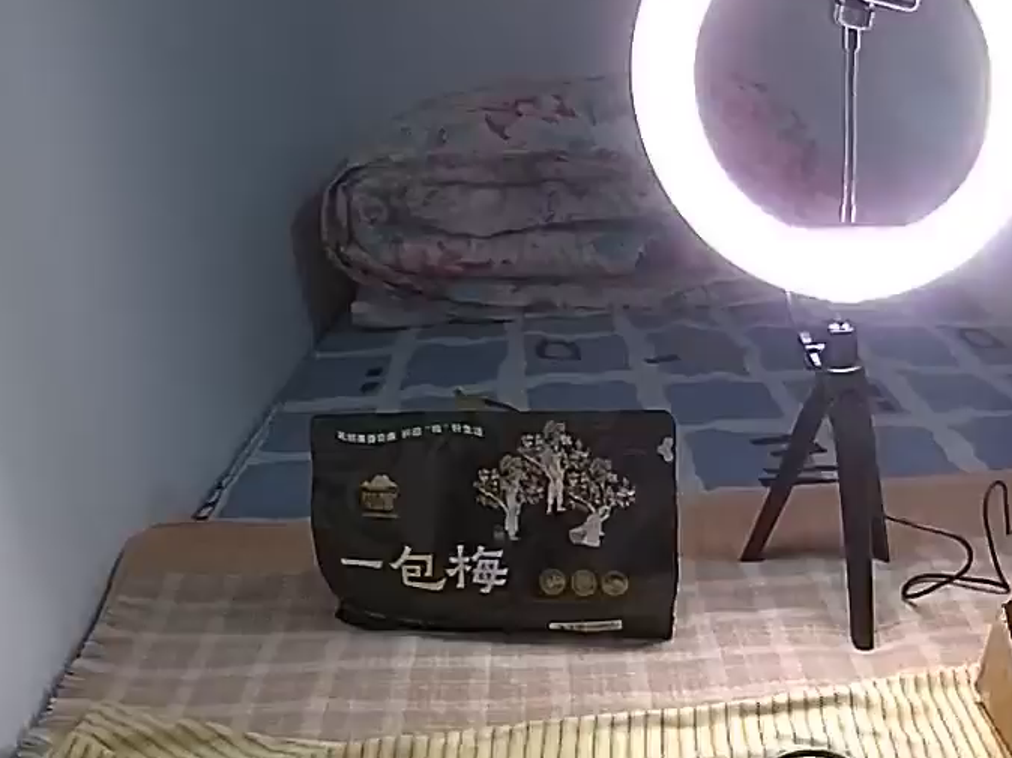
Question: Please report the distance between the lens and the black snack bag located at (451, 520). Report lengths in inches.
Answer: 23.4 in

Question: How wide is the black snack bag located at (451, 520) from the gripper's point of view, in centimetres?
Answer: 14.3 cm

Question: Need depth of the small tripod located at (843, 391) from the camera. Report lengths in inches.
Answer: 21.5 in

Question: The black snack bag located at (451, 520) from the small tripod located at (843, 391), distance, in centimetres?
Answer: 26.5 cm

